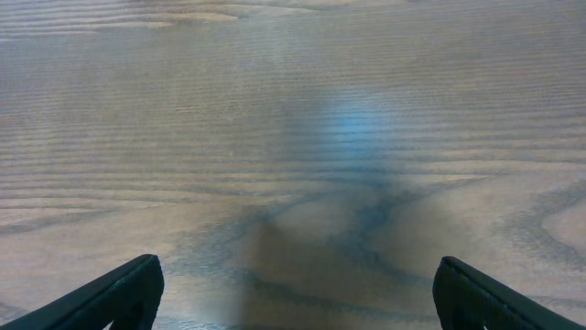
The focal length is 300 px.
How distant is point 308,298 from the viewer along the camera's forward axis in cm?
17.8

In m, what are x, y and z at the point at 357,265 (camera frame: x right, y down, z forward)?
(0.039, 0.061, 0.184)

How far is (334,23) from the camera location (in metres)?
0.270

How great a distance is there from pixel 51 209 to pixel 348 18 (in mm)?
286

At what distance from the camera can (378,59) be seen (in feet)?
0.817

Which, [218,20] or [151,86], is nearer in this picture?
[151,86]

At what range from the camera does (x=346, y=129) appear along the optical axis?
8.80 inches

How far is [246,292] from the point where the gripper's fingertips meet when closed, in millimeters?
101

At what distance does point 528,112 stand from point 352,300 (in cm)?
18.9

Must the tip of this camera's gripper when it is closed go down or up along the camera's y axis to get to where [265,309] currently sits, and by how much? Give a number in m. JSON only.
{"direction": "down", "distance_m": 0.052}

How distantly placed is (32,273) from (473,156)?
1.016ft

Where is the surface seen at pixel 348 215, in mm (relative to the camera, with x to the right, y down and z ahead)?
(35, 33, 197)

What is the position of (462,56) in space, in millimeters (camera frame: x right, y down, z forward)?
(139, -91, 245)

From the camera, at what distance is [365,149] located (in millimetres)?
216

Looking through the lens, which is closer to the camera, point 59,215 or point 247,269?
point 247,269

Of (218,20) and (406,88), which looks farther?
(218,20)

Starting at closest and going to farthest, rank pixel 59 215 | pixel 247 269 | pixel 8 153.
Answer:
pixel 247 269 < pixel 59 215 < pixel 8 153

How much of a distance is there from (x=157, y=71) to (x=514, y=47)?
0.304 m

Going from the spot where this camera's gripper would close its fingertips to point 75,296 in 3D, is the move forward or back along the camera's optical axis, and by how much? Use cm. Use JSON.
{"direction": "back", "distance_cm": 3.0}

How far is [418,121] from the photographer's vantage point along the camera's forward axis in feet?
0.729

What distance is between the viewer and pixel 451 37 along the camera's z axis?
0.254 metres

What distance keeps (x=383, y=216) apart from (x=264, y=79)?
14.5 cm

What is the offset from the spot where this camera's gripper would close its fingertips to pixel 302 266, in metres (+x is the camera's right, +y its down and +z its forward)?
(0.006, 0.029, 0.090)

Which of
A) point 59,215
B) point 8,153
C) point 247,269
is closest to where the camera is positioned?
point 247,269

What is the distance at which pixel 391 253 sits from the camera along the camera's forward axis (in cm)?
18.5

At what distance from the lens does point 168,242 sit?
197 millimetres

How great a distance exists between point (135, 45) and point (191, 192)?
0.167 metres
